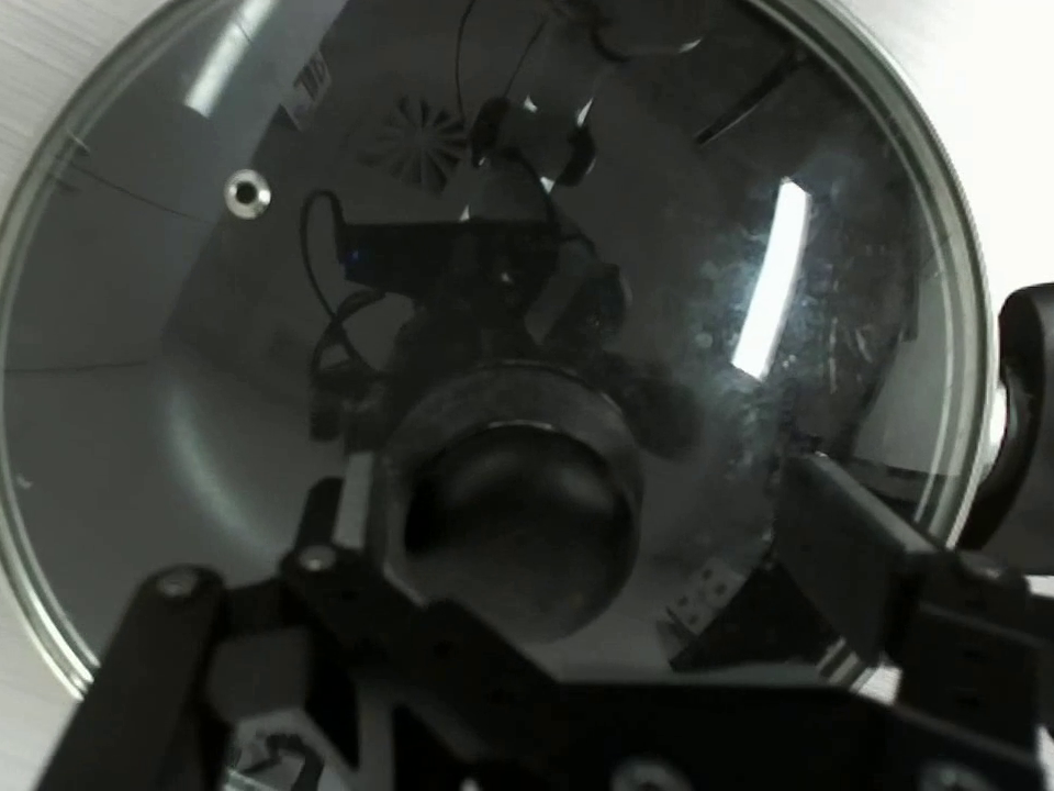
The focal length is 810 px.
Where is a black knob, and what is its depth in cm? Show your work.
Position in the image: (517, 526)
Opposite edges: (417, 476), (624, 576)
Span in pixels = sqrt((624 - 417)^2 + (576 - 476)^2) = 230 px
Real span: about 4.2 cm
Distance from the camera = focal length * real span / span in pixels = 810 * 4.2 / 230 = 14.8 cm
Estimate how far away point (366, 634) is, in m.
0.099
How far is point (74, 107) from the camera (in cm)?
17.3
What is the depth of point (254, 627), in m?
0.112
